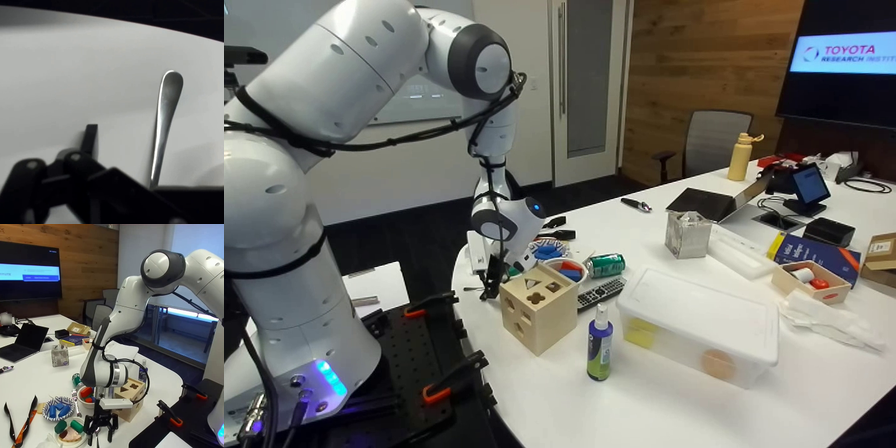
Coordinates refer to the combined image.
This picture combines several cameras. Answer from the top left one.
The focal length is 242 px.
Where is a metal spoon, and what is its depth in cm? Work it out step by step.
Position in the image: (167, 109)
Endpoints: (151, 164), (175, 71)
Size in the image = sqrt((175 - 151)**2 + (164 - 71)**2) = 96 px
True size ~ 7.6 cm
Depth = focal length * true size / size in the image = 242 * 7.6 / 96 = 19.2 cm
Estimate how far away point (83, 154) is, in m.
0.119
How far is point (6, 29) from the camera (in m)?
0.156
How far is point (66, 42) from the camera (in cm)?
16.8
